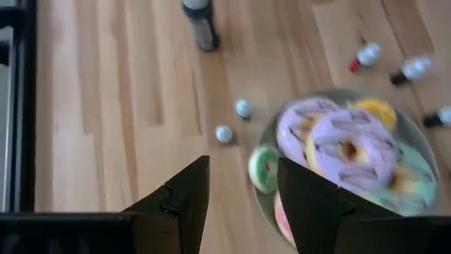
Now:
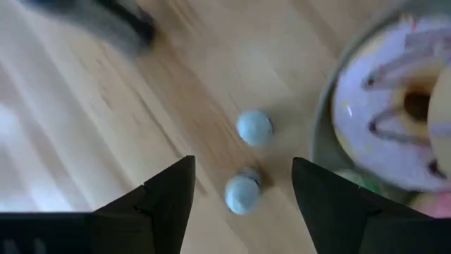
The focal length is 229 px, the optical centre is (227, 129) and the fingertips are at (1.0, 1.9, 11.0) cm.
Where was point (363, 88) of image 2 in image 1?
[296, 114]
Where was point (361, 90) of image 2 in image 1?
[294, 115]
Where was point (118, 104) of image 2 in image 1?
[179, 69]
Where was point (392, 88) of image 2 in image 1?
[305, 119]
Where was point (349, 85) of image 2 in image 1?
[291, 111]
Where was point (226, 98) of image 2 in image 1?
[236, 92]
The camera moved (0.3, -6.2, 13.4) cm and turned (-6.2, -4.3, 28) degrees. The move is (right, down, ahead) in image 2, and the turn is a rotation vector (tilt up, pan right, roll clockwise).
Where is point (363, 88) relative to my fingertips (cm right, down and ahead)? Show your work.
In image 1: (296, 114)
Lens distortion: small
Corrected for the turn = (296, 114) rotated by (6.2, 4.3, -28) degrees = (294, 53)
Parallax in x = 294 − 363 = -69 px
Pixels from centre = 294 − 227 = 67 px
Depth = (focal length × move right − pixels from centre × move ahead) / parallax = (229 × 0.3 − 67 × 13.4) / (-69) = (68.7 − 897.8) / (-69) = -829.1 / (-69) = 12.0 cm
Right of the camera = (x − centre x) × depth / focal length = (363 − 227) × 12.0 / 229 = 7.1 cm
Down from the camera = (y − centre y) × depth / focal length = (88 − 129) × 12.0 / 229 = -2.1 cm
Offset = (right, down, depth) − fingertips = (7.1, -2.1, 12.0) − (1.0, 1.9, 11.0) = (6.1, -4.0, 1.0) cm
Would the fingertips close on that exact spot? no
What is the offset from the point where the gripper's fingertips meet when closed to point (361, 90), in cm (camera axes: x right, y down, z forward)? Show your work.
In image 1: (294, 115)
Lens distortion: small
Corrected for the turn = (294, 115) rotated by (6.2, 4.3, -28) degrees = (293, 55)
Parallax in x = 293 − 361 = -68 px
Pixels from centre = 293 − 227 = 66 px
Depth = (focal length × move right − pixels from centre × move ahead) / parallax = (229 × 0.3 − 66 × 13.4) / (-68) = (68.7 − 884.4) / (-68) = -815.7 / (-68) = 12.0 cm
Right of the camera = (x − centre x) × depth / focal length = (361 − 227) × 12.0 / 229 = 7.0 cm
Down from the camera = (y − centre y) × depth / focal length = (90 − 129) × 12.0 / 229 = -2.0 cm
Offset = (right, down, depth) − fingertips = (7.0, -2.0, 12.0) − (1.0, 1.9, 11.0) = (6.0, -3.9, 1.0) cm
Would the fingertips close on that exact spot? no
